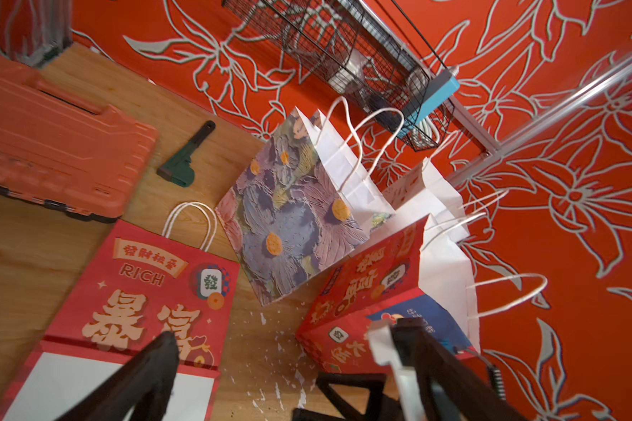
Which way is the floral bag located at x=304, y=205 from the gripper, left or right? Hmm, right.
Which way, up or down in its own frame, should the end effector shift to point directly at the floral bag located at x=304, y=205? Move down.
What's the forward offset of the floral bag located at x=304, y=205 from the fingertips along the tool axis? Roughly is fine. 25 centimetres forward.
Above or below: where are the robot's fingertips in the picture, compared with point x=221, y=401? The robot's fingertips appear above point x=221, y=401 in the picture.
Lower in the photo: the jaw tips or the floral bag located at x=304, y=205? In the photo, the jaw tips appear lower than the floral bag located at x=304, y=205.
